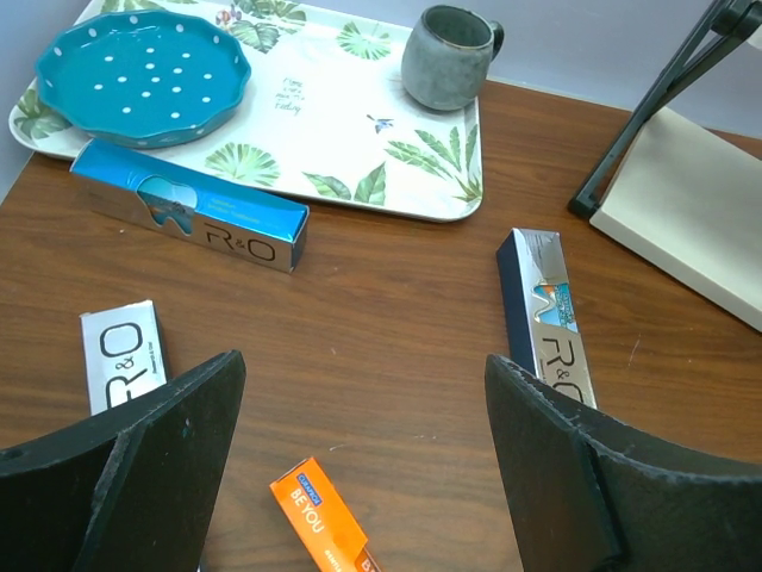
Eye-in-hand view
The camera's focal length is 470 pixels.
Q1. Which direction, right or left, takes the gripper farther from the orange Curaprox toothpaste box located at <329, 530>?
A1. Right.

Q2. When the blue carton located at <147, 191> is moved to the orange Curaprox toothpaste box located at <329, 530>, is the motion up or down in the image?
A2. Down.

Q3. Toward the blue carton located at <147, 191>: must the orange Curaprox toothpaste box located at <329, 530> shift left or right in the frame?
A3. Left.

